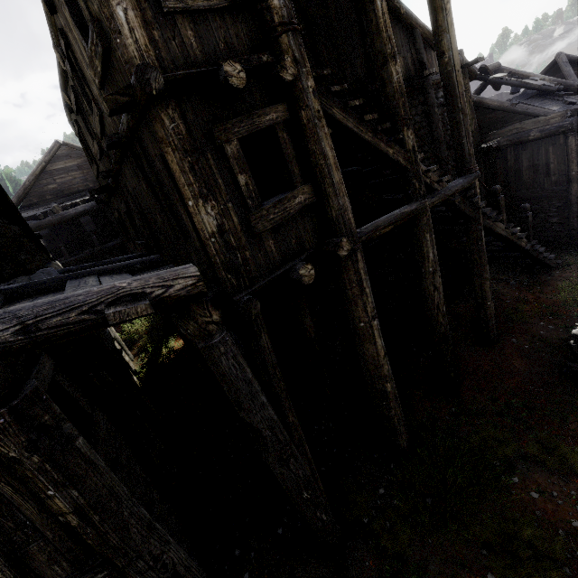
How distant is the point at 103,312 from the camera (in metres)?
2.93

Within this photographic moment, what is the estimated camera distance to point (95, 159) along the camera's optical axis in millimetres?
9203

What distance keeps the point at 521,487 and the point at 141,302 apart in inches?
284

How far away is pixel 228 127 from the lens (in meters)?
3.93

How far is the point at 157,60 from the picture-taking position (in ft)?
11.4

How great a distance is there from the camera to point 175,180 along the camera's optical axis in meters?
3.85

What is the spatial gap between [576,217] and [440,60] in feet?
33.6

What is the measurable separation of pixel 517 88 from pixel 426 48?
25.7ft

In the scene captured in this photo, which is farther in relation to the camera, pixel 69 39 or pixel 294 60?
pixel 69 39

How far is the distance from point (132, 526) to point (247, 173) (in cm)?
462

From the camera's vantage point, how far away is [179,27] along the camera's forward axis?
3.61 meters

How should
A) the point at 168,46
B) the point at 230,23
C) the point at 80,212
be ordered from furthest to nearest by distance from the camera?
the point at 80,212, the point at 230,23, the point at 168,46

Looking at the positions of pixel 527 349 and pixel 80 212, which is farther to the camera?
pixel 80 212

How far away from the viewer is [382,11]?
5.12 metres

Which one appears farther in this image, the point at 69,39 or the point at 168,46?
the point at 69,39

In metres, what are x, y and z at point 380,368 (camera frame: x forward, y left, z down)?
(5.83, -1.85, 1.59)

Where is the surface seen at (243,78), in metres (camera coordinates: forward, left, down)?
(3.67, 0.58, -2.68)

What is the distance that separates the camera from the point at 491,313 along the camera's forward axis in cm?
852

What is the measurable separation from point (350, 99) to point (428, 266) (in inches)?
194

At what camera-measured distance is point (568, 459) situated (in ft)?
18.0

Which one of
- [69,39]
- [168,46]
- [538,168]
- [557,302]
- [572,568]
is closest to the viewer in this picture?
[168,46]

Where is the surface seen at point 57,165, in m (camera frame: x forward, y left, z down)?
(17.00, 13.63, -7.25)

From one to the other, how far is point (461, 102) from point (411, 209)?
3203 mm
